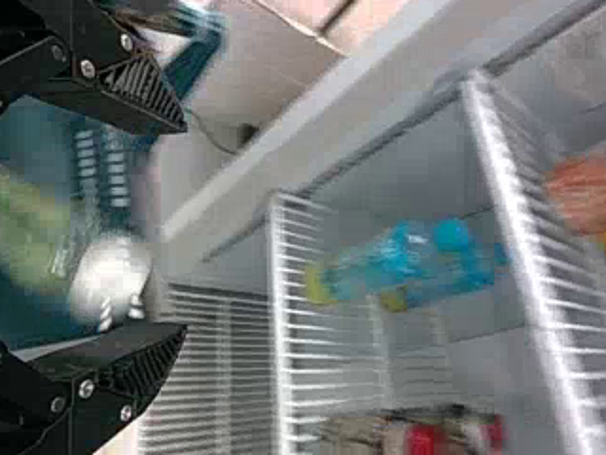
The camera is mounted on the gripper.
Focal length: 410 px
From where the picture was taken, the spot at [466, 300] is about 670 millimeters away.
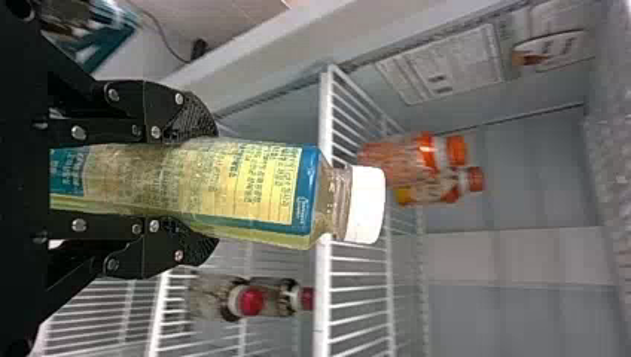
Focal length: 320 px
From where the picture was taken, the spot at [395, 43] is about 393 millimeters away.
